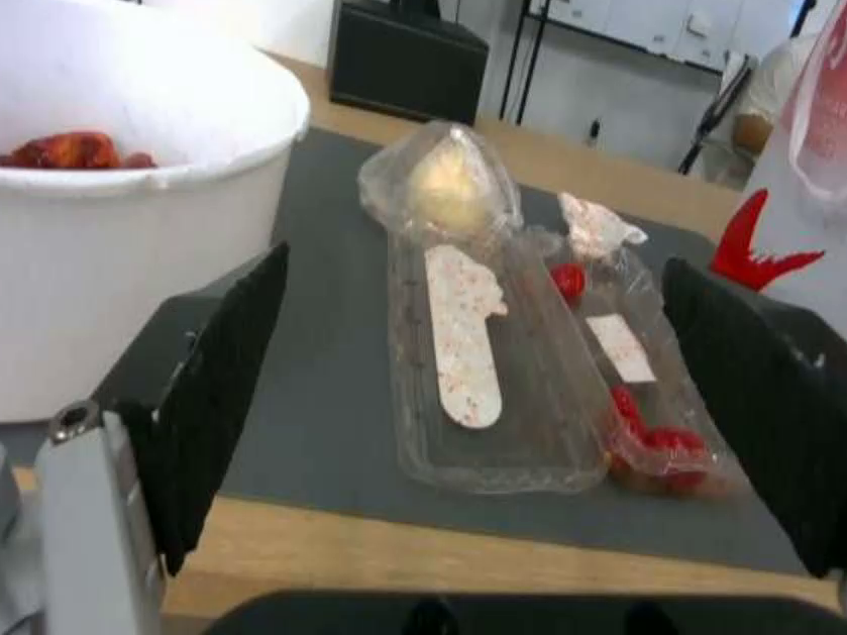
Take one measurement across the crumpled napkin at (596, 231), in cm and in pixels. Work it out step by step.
True span ≈ 4.8 cm
Endpoints: (587, 258), (606, 207)
Apparent span = √((606 - 587)² + (258 - 207)²) = 54 px
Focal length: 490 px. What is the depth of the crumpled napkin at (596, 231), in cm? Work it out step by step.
Depth = focal length · true span / apparent span = 490 · 4.8 / 54 = 43.6 cm
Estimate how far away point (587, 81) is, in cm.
308.8
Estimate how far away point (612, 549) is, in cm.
23.0
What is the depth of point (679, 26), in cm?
285.9
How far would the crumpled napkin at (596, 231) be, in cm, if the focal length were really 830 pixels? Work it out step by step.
Depth = focal length · true span / apparent span = 830 · 4.8 / 54 = 73.8 cm
